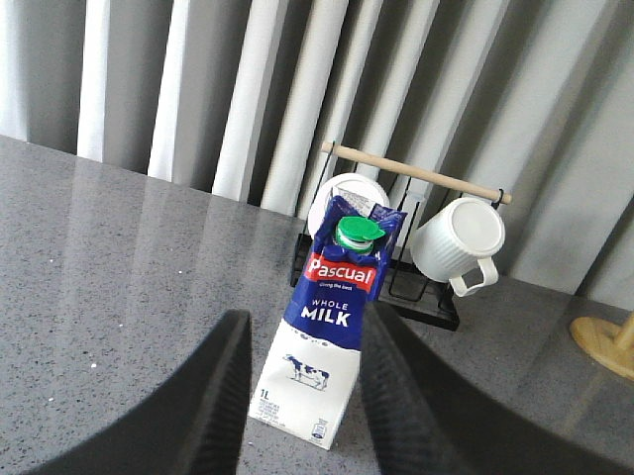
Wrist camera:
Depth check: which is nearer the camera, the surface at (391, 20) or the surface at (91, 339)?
surface at (91, 339)

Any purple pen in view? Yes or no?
No.

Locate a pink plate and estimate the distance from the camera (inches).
Can't see any pink plate.

